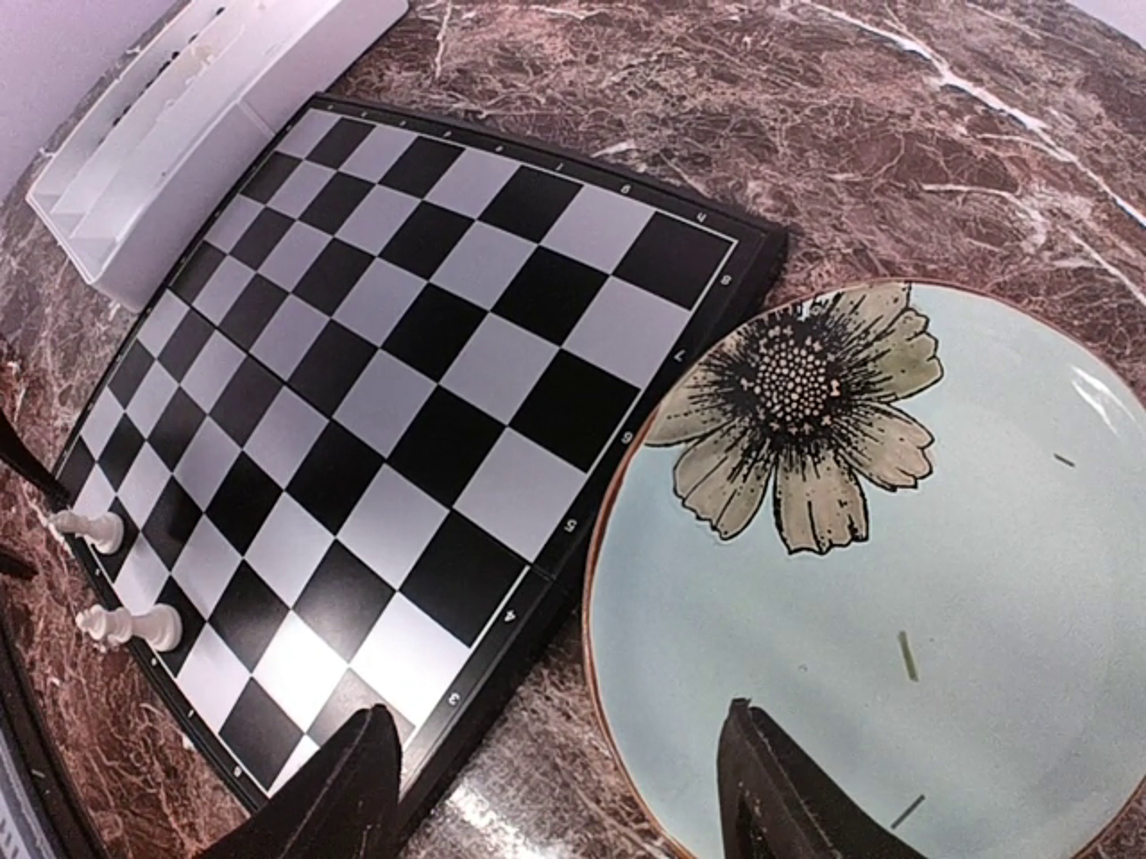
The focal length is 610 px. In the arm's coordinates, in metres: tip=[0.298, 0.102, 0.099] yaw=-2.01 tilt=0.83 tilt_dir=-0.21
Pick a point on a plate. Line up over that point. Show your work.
Plate: at (869, 528)
Spot straight below the gripper: (620, 704)
Gap right in the picture ≈ 0.075 m
Gap up in the picture ≈ 0.046 m
Picture right, in the arm's axes = (cos(yaw), sin(yaw)) = (cos(-2.01), sin(-2.01)) = (-0.425, -0.905)
Picture up, in the arm's axes = (-sin(yaw), cos(yaw)) = (0.905, -0.425)
Move = gap right × picture right + gap up × picture up = 0.075 × (-0.425, -0.905) + 0.046 × (0.905, -0.425) = (0.010, -0.087) m
Goal = tip + move = (0.298, 0.102) + (0.010, -0.087) = (0.308, 0.015) m
Distance to move = √(0.010² + (-0.087)²) = 0.088 m
Lined up to begin with (within 0.02 m)? 0.088 ≥ 0.02, so no
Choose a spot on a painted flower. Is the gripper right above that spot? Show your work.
Painted flower: at (785, 407)
Spot straight below the gripper: (620, 704)
Gap right in the picture ≈ 0.053 m
Gap up in the picture ≈ 0.085 m
Picture right, in the arm's axes = (cos(yaw), sin(yaw)) = (cos(-2.01), sin(-2.01)) = (-0.425, -0.905)
Picture up, in the arm's axes = (-sin(yaw), cos(yaw)) = (0.905, -0.425)
Move = gap right × picture right + gap up × picture up = 0.053 × (-0.425, -0.905) + 0.085 × (0.905, -0.425) = (0.054, -0.084) m
Goal = tip + move = (0.298, 0.102) + (0.054, -0.084) = (0.352, 0.018) m
Distance to move = √(0.054² + (-0.084)²) = 0.100 m
Lined up (within 0.02 m)? 0.100 ≥ 0.02, so no
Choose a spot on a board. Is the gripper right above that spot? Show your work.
Board: at (364, 419)
Spot straight below the gripper: (620, 704)
Gap right in the picture ≈ -0.091 m
Gap up in the picture ≈ 0.094 m
Picture right, in the arm's axes = (cos(yaw), sin(yaw)) = (cos(-2.01), sin(-2.01)) = (-0.425, -0.905)
Picture up, in the arm's axes = (-sin(yaw), cos(yaw)) = (0.905, -0.425)
Move = gap right × picture right + gap up × picture up = -0.091 × (-0.425, -0.905) + 0.094 × (0.905, -0.425) = (0.124, 0.042) m
Goal = tip + move = (0.298, 0.102) + (0.124, 0.042) = (0.422, 0.144) m
Distance to move = √(0.124² + 0.042²) = 0.131 m
Lined up (within 0.02 m)? 0.131 ≥ 0.02, so no
